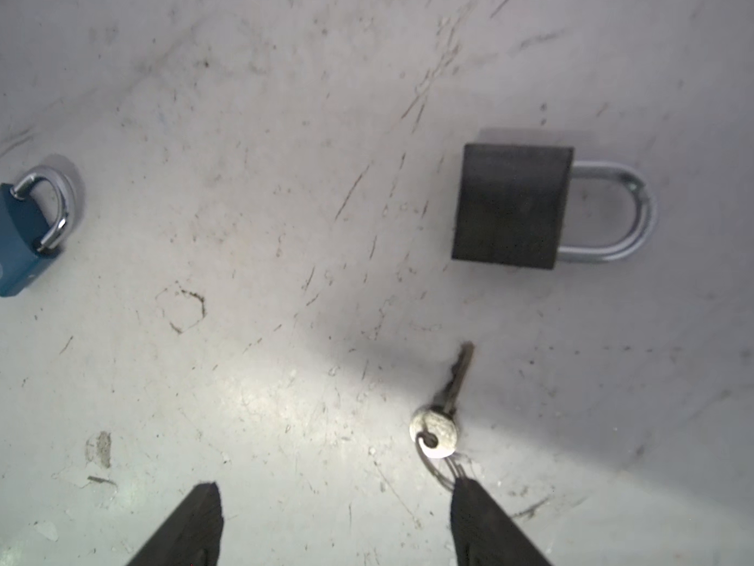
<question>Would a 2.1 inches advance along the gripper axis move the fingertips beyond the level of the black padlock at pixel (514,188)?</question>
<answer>Yes</answer>
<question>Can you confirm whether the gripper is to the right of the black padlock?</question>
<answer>No</answer>
